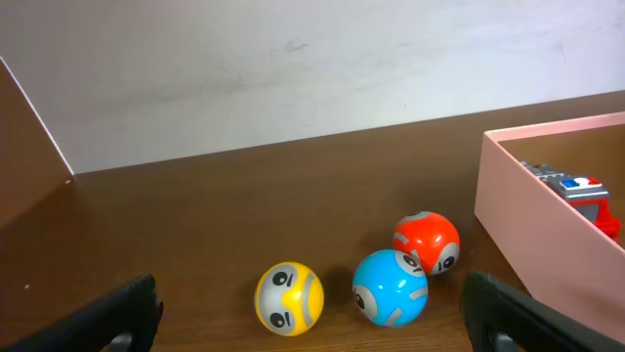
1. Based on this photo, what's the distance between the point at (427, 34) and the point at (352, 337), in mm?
About 493mm.
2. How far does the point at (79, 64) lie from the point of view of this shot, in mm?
Around 571mm.
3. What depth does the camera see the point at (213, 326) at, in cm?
Estimated at 28.8cm.
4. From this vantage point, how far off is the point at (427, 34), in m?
0.536m, roughly.
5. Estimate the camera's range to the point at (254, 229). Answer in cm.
Looks like 40.4cm.
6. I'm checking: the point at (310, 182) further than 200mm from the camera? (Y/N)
Y
